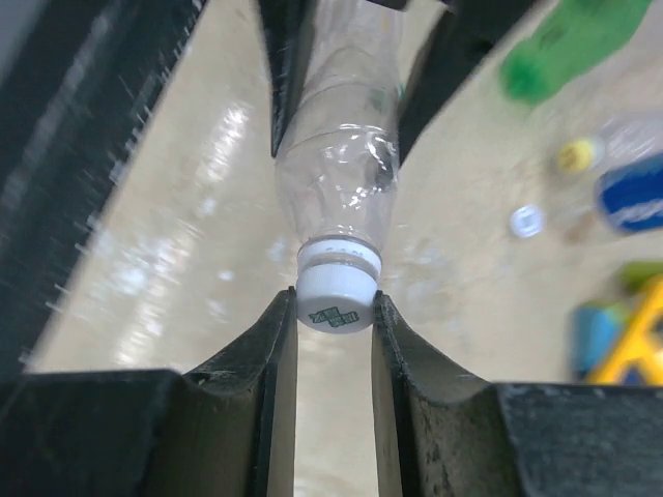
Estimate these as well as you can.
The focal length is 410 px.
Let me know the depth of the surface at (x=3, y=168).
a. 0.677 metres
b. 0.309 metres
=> b
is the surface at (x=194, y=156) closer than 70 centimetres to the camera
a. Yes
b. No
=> a
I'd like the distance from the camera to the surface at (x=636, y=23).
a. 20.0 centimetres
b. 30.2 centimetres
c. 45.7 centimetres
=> b
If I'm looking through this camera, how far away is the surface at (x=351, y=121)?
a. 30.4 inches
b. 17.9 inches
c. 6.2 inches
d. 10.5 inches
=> c
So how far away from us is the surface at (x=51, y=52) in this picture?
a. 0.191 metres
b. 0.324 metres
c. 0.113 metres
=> b
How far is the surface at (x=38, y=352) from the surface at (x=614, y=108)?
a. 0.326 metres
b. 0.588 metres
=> b
